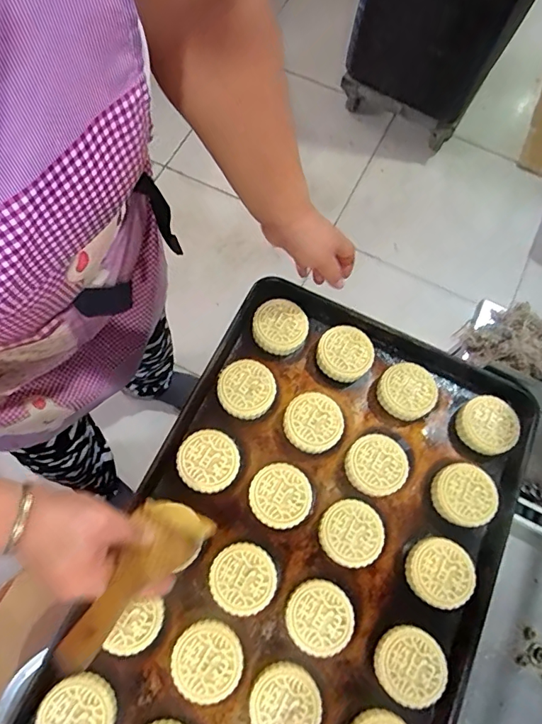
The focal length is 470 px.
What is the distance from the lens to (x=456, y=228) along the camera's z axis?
5.014 ft

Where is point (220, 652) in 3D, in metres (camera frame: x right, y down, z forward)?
(-0.051, 0.297, 0.471)

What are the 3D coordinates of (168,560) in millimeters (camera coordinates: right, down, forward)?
(-95, 184, 429)

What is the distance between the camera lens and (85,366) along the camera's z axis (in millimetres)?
639

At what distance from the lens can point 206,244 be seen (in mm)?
1462

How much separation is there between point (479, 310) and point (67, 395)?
606 mm

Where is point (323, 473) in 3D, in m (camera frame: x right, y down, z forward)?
(0.064, 0.136, 0.573)

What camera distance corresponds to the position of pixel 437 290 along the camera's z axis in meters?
1.42

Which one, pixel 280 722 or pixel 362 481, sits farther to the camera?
pixel 362 481

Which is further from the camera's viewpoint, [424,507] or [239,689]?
[424,507]

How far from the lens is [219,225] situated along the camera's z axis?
1.48m

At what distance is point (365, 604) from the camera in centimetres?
52.3

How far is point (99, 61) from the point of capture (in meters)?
0.23

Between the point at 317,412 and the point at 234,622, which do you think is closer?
the point at 234,622

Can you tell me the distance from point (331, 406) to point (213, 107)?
0.34m

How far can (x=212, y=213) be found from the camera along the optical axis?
1475 millimetres

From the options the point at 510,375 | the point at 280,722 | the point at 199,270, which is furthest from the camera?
the point at 199,270

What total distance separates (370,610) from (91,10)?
566 millimetres

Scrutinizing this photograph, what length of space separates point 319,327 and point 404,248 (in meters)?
1.02

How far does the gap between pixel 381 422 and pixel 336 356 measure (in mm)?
102

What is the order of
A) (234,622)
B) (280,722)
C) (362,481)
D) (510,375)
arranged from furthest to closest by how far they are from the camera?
(510,375)
(362,481)
(234,622)
(280,722)

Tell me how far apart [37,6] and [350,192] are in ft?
5.24

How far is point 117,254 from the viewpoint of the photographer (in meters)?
0.49
